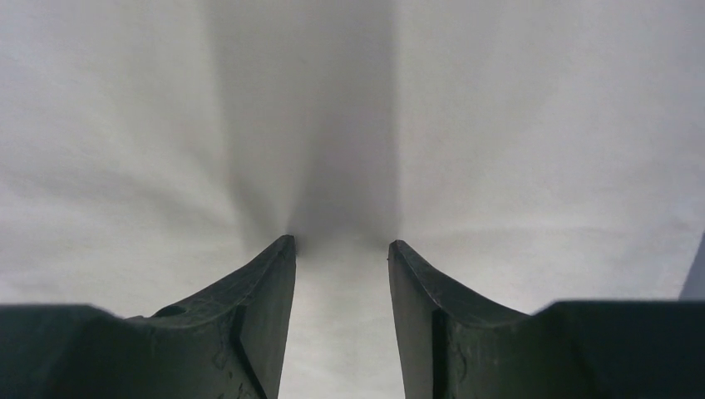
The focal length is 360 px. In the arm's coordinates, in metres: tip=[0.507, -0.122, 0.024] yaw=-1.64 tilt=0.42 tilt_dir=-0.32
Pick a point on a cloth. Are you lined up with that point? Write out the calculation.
Cloth: pixel (475, 129)
Spot straight below the gripper: (340, 244)
Offset right in the image ≈ 0.050 m
Offset up in the image ≈ 0.049 m
Image right, in the arm's axes = (cos(yaw), sin(yaw)) = (cos(-1.64), sin(-1.64)) = (-0.069, -0.998)
Image up, in the arm's axes = (-sin(yaw), cos(yaw)) = (0.998, -0.069)
Move = offset right × image right + offset up × image up = 0.050 × (-0.069, -0.998) + 0.049 × (0.998, -0.069) = (0.045, -0.053) m
New position = tip + move = (0.507, -0.122) + (0.045, -0.053) = (0.552, -0.175) m
Length of the move = √(0.045² + (-0.053)²) = 0.070 m
Lined up (within 0.02 m)? 0.070 ≥ 0.02, so no
